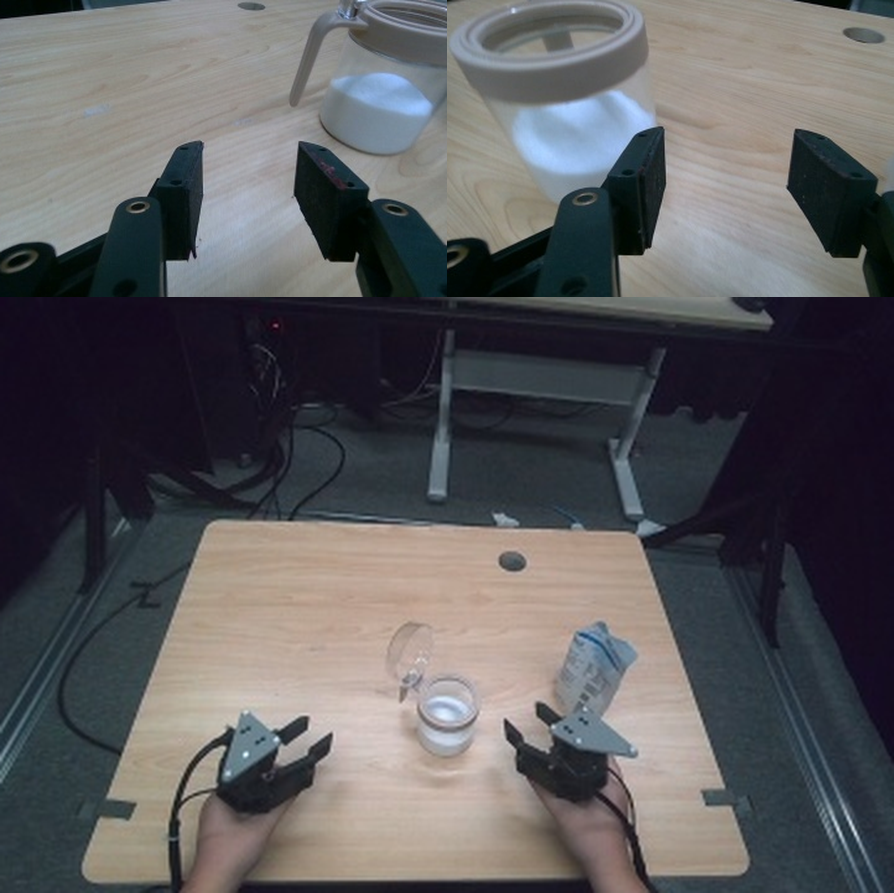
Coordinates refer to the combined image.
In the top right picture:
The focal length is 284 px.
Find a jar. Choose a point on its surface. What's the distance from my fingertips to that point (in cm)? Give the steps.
Where the fingertips would meet: pixel (726, 157), depth ≈ 11.2 cm
Jar: pixel (566, 95), depth ≈ 10.8 cm
Ahead = object depth − fingertip depth = 10.8 − 11.2 = -0.4 cm
Right of the fingertips ≈ -6.2 cm
Down from the fingertips ≈ -2.4 cm
Straight-line distance = √(ahead² + right² + down²) = √((-0.4)² + (-6.2)² + (-2.4)²) = 6.7 cm
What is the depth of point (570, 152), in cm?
13.1
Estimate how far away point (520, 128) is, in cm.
12.1
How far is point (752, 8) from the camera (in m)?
0.410
